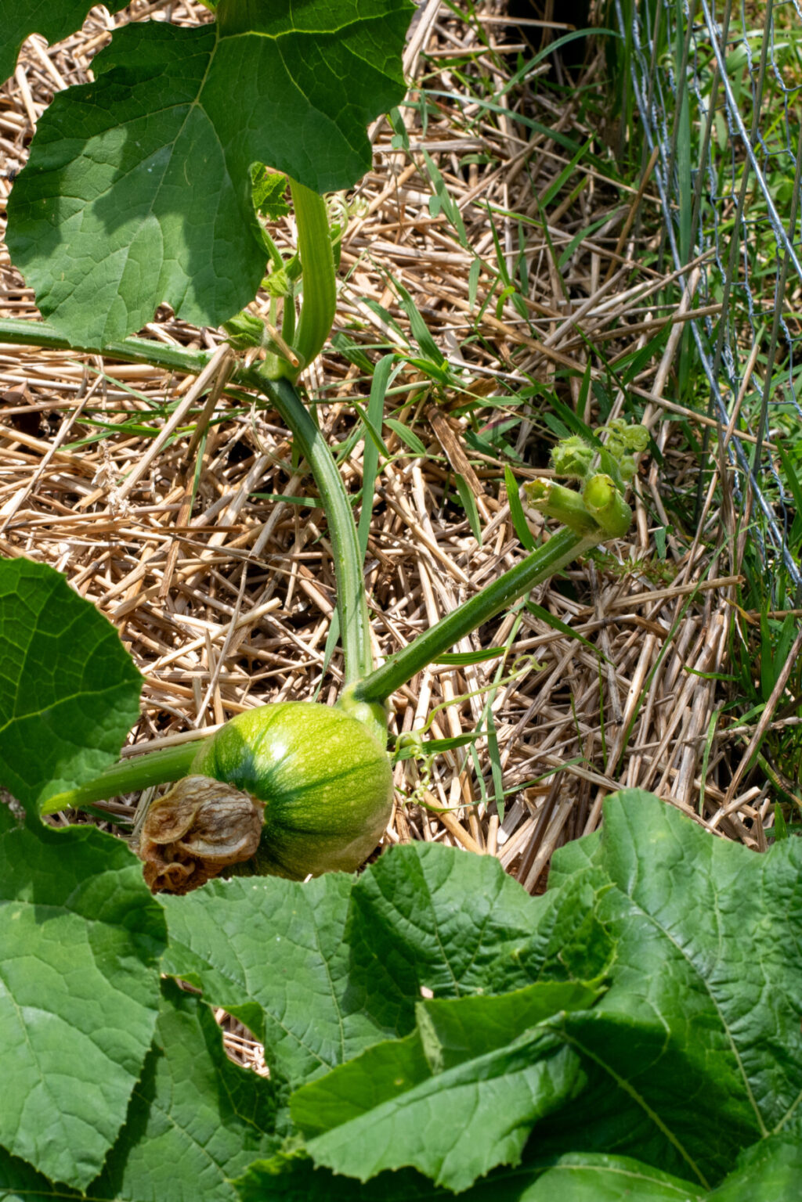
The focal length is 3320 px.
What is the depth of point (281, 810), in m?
1.664
